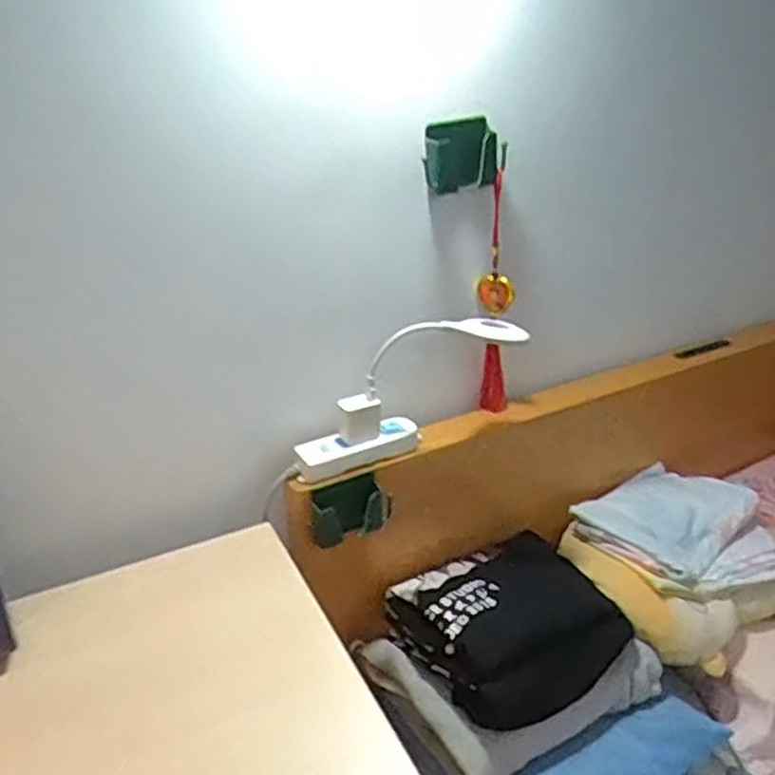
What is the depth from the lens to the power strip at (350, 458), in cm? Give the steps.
Opposite edges: (297, 467), (418, 431)
Physical size parallel to the image plane: about 17.5 cm
Size in the image = sqrt((418 - 297)^2 + (467 - 431)^2) = 126 px
Focal length: about 710 px
Depth = focal length * physical size / size in the image = 710 * 17.5 / 126 = 98.6 cm
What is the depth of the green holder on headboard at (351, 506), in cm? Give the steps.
Opposite edges: (309, 528), (392, 497)
Physical size parallel to the image plane: about 11.6 cm
Size in the image = sqrt((392 - 309)^2 + (528 - 497)^2) = 89 px
Depth = focal length * physical size / size in the image = 710 * 11.6 / 89 = 92.5 cm
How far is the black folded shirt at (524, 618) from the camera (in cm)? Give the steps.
Opposite edges: (445, 564), (575, 702)
Physical size parallel to the image plane: about 26.8 cm
Size in the image = sqrt((575 - 445)^2 + (702 - 564)^2) = 190 px
Depth = focal length * physical size / size in the image = 710 * 26.8 / 190 = 100.1 cm
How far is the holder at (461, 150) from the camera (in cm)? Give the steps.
Opposite edges: (457, 118), (457, 192)
Physical size parallel to the image plane: about 9.6 cm
Size in the image = 192 - 118 = 74 px
Depth = focal length * physical size / size in the image = 710 * 9.6 / 74 = 92.1 cm
